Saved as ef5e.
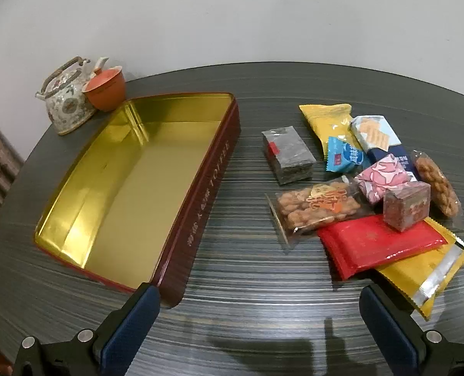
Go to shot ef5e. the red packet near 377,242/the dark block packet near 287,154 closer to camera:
red packet
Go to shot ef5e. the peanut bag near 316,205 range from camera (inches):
7.7
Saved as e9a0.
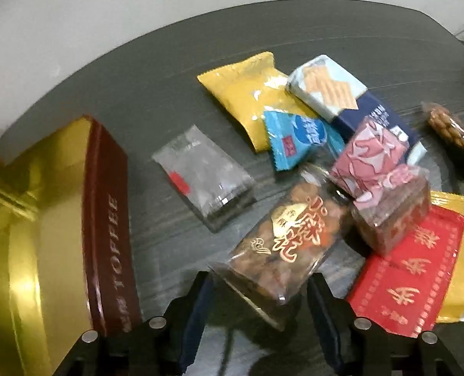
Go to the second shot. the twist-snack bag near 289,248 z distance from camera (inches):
4.8
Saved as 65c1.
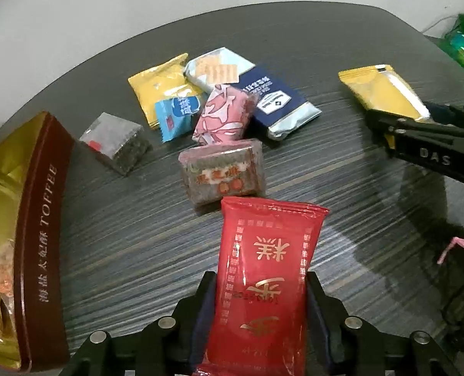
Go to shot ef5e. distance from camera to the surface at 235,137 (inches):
10.9
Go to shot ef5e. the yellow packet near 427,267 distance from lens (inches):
5.4
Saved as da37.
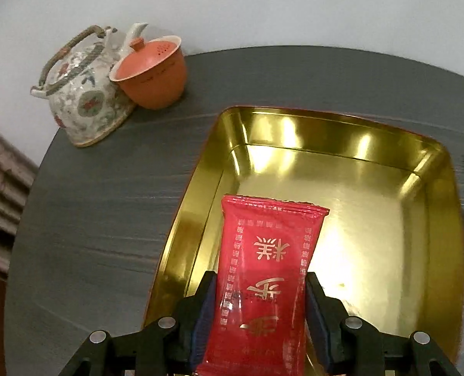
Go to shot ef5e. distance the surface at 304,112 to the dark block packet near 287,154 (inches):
3.7
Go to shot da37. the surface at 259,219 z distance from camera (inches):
4.6
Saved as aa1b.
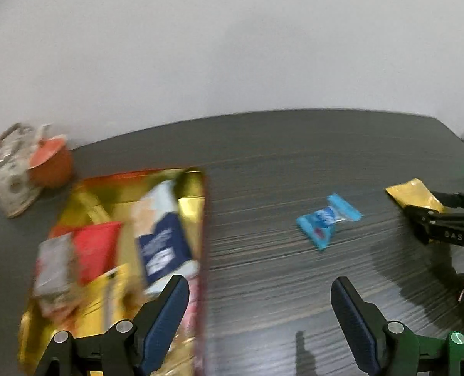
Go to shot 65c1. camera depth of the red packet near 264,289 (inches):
4.1
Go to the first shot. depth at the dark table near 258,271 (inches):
7.4
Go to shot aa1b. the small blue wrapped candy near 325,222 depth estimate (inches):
8.8
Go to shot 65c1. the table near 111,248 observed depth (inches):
6.1
